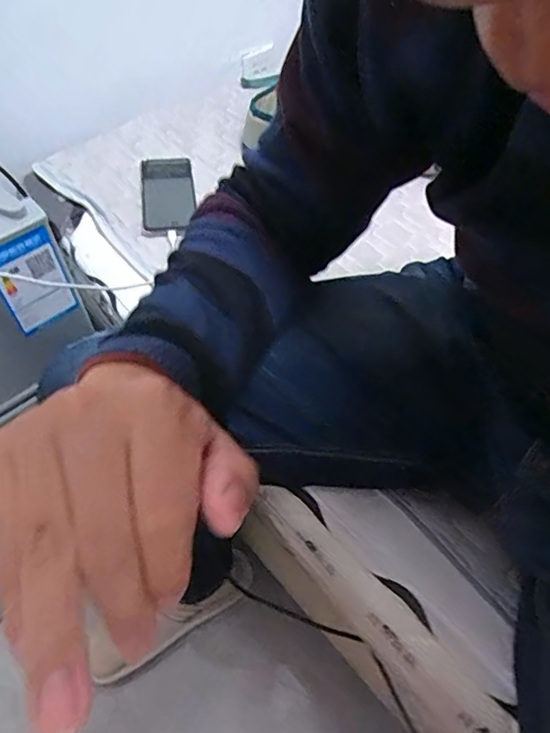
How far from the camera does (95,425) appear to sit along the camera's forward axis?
19.5 cm

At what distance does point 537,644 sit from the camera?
0.382 metres

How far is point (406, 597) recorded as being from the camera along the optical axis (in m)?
0.459

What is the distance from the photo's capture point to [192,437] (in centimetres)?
20.1

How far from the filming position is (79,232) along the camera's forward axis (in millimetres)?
730

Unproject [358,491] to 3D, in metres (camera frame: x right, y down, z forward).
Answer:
(0.079, 0.118, 0.501)

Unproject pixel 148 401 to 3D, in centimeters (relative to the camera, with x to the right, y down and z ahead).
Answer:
(-4.8, 1.4, 20.3)

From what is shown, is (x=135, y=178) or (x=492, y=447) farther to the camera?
(x=135, y=178)

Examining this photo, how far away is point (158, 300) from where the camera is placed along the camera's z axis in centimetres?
34.9

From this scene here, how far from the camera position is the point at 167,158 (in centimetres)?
82.4

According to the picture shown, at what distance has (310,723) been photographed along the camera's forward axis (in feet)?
2.704

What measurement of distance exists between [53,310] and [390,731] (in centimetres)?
77.3

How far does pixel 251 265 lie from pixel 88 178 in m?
0.500

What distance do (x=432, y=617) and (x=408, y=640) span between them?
0.031 m

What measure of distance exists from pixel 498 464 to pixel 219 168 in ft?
2.064

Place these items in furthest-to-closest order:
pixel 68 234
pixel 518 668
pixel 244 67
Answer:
pixel 244 67 → pixel 68 234 → pixel 518 668

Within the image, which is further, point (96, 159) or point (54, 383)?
point (96, 159)

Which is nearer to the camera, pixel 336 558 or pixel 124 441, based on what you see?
pixel 124 441

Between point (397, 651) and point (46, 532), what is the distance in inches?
15.32

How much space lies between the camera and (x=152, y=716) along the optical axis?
83.5 centimetres

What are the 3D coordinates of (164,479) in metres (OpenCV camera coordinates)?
(-0.039, 0.040, 0.188)

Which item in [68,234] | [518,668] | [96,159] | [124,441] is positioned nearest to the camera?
[124,441]

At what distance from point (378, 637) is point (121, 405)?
383 mm
